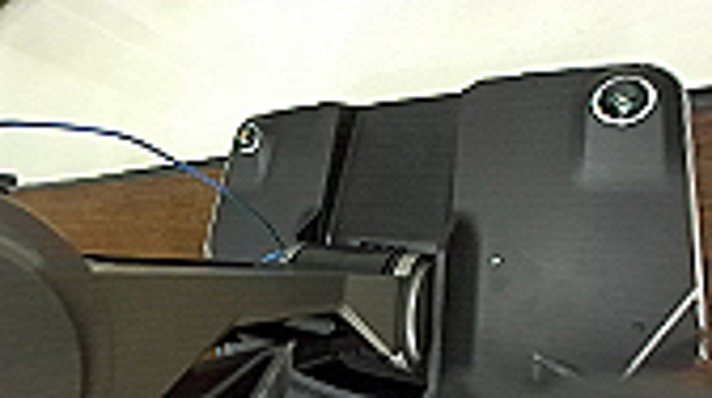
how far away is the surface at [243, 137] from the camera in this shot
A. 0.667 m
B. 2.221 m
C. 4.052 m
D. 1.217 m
A. 0.667 m

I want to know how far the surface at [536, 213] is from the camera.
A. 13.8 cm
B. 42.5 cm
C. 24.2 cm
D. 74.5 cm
B. 42.5 cm

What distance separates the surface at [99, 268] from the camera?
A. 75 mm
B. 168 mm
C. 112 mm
B. 168 mm

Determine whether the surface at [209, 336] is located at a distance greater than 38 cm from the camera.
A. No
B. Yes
A. No

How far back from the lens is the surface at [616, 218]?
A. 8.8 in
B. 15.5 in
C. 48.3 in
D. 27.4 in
B. 15.5 in

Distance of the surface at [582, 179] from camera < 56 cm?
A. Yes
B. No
A. Yes

